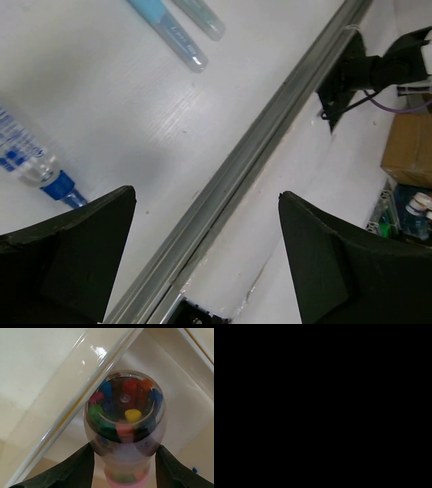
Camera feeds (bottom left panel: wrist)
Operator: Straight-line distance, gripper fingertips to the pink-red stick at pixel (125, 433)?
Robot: ~3.9 cm
